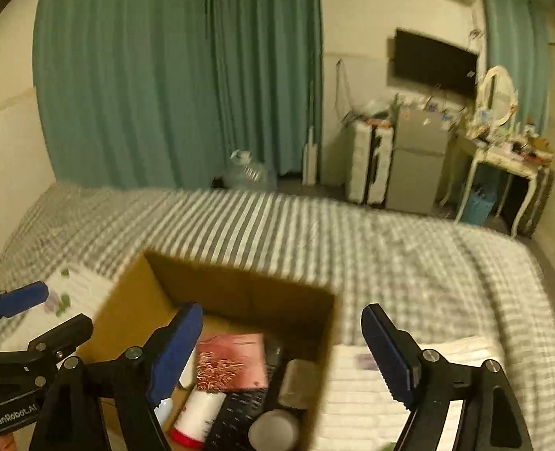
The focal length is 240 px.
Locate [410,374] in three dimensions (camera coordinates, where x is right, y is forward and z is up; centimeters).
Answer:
(4.4, 5.9, -4.8)

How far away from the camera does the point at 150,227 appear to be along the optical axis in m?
0.43

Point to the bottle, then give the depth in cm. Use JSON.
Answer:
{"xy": [199, 417], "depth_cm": 17.7}

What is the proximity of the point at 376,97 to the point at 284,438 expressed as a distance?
204.3 centimetres

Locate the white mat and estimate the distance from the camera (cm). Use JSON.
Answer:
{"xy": [358, 419], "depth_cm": 18.4}

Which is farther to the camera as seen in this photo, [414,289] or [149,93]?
[149,93]

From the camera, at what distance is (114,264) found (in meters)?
0.35

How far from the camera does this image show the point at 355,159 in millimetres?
1539

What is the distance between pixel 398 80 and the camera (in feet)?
4.81

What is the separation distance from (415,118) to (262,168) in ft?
3.63

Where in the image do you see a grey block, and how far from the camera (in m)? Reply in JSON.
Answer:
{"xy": [300, 382], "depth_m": 0.188}

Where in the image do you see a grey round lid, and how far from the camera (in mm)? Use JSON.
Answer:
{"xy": [273, 432], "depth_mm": 122}

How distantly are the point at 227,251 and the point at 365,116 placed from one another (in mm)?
1548

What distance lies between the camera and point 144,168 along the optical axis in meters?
1.25

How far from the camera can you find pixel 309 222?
417mm

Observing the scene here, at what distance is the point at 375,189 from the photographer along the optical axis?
162.8 centimetres

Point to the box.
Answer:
(322, 352)

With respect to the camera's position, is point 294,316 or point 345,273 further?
point 345,273

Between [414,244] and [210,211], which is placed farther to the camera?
[210,211]

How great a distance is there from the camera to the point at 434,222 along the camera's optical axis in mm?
425

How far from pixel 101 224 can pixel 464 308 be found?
0.70 meters

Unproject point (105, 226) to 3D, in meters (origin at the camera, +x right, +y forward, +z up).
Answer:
(-0.376, 0.430, 0.004)
